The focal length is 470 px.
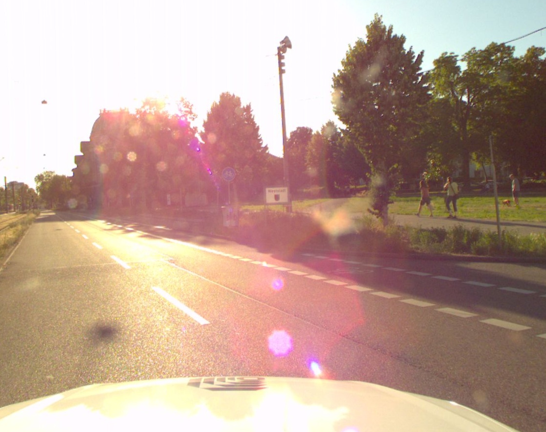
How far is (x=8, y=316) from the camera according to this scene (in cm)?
668

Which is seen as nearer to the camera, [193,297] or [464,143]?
[193,297]

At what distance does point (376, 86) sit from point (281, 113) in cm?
1868

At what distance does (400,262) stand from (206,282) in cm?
481

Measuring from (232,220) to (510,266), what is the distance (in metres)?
12.3

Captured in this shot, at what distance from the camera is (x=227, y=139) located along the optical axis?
27778mm

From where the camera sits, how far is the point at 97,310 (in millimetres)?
6874

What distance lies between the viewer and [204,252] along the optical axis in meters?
14.6

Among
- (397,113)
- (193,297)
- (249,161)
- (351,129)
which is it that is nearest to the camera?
(193,297)

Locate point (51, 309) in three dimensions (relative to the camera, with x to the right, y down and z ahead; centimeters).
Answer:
(-343, 141, 699)

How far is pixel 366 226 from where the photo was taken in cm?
1634

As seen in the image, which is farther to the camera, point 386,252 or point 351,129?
point 351,129

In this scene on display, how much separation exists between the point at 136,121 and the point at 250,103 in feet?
165

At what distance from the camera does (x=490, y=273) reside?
9732mm

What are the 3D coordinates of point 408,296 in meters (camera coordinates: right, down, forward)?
(2.00, 1.20, 7.59)

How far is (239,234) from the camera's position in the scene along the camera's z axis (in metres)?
18.9

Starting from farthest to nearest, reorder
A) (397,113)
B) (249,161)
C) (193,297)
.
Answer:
(249,161) > (397,113) > (193,297)

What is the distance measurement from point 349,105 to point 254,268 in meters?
7.34

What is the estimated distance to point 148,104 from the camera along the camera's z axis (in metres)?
76.6

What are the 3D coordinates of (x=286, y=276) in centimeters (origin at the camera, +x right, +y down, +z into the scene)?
(20, 119, 972)

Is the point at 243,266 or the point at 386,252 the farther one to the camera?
the point at 386,252

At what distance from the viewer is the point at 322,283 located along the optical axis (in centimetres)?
893

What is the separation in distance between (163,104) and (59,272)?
67.4 m
